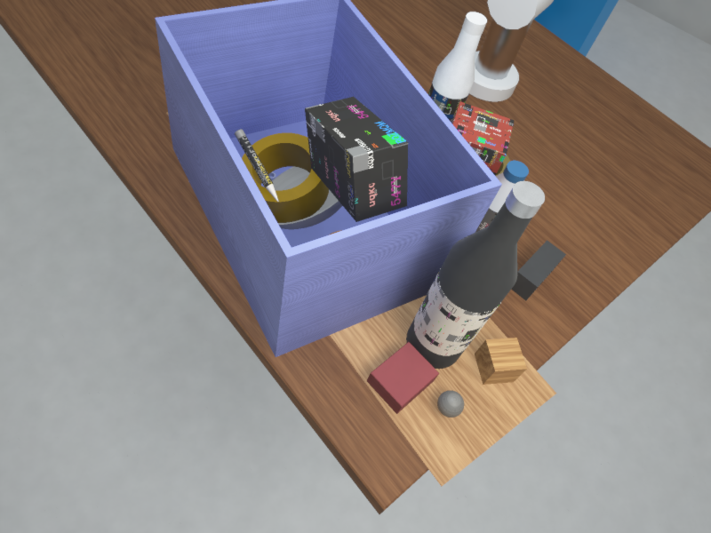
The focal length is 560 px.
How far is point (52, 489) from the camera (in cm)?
132.5
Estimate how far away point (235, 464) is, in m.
1.425
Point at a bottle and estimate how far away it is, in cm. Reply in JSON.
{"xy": [458, 67], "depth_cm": 81.9}
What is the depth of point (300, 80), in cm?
85.9
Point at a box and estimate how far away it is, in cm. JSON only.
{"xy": [357, 157], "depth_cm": 55.5}
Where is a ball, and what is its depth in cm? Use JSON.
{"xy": [451, 403], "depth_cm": 66.5}
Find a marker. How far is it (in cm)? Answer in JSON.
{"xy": [255, 162], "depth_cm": 66.5}
